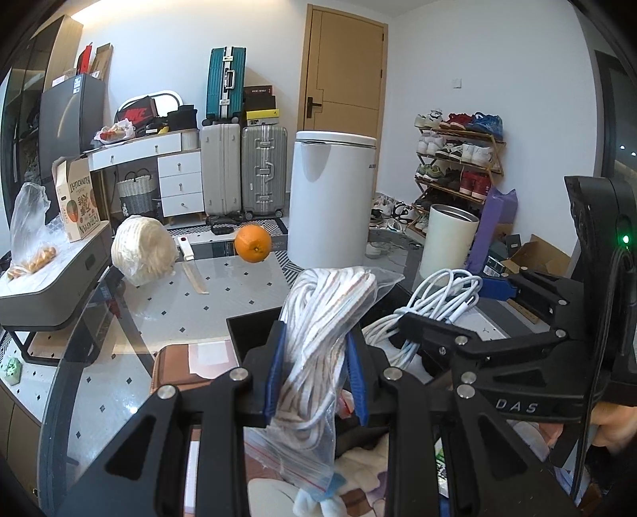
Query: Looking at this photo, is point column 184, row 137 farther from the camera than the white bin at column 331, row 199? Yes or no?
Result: Yes.
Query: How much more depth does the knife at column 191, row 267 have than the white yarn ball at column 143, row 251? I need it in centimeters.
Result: ~8.2 cm.
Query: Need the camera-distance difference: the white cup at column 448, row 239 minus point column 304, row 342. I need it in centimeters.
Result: ~22.1 cm.
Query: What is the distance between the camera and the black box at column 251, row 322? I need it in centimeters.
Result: ~19.0 cm.
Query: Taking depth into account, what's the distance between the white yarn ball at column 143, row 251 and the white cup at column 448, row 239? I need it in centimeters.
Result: ~46.2 cm.
